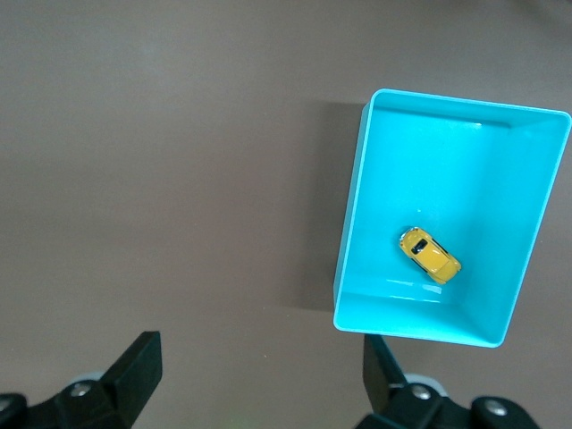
the yellow beetle car real-world length:
10 cm
